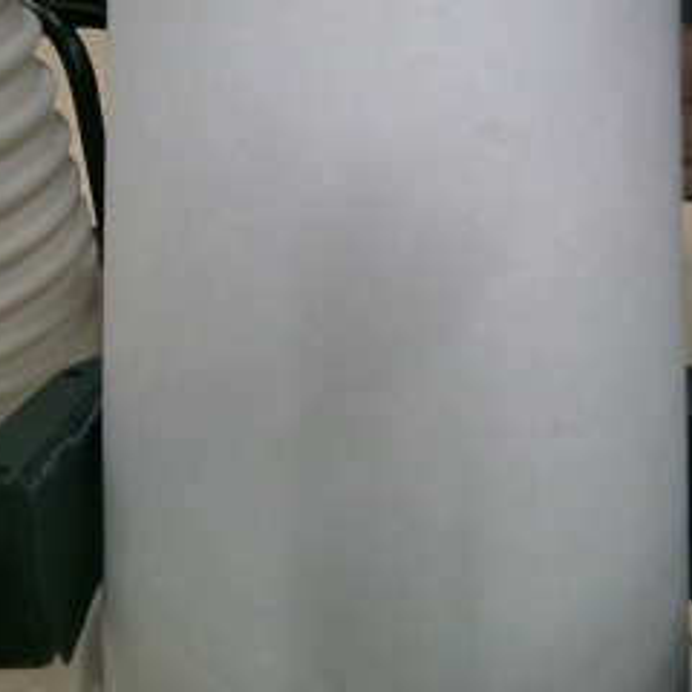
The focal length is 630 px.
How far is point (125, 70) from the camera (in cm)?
6.6
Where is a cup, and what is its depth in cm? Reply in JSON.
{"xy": [390, 361], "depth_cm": 5.4}
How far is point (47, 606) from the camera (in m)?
0.065
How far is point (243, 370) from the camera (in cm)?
5.7
